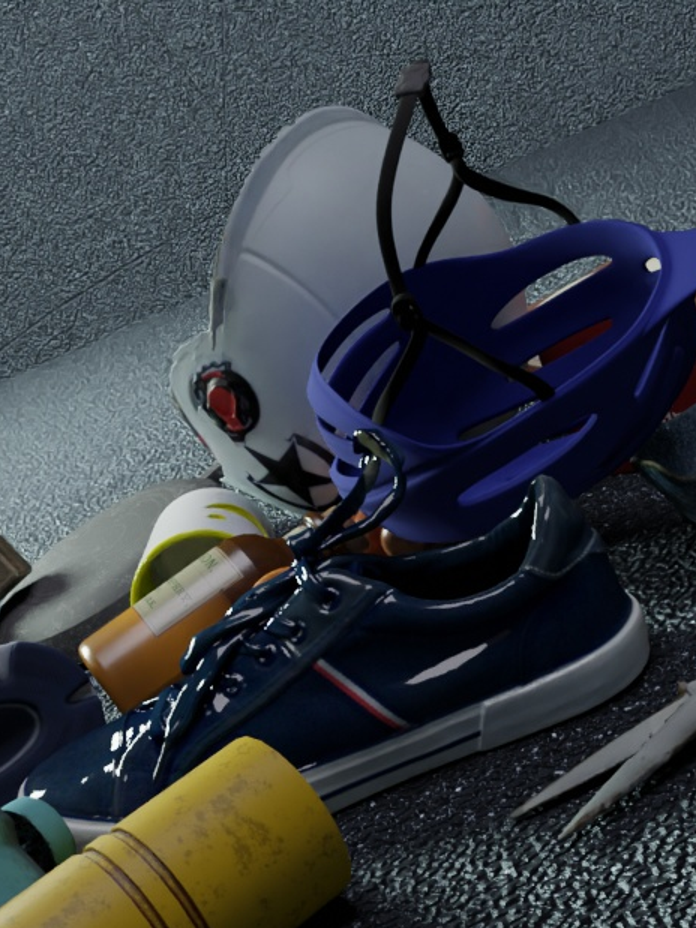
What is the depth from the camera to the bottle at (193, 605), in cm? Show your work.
Opposite edges: (97, 684), (288, 548)
Real size across the line of sight ≈ 12.3 cm
Size in pixels = √((288 - 97)² + (684 - 548)²) = 234 px
Focal length ≈ 1380 px
Depth = focal length × real size / size in pixels = 1380 × 12.3 / 234 = 72.5 cm
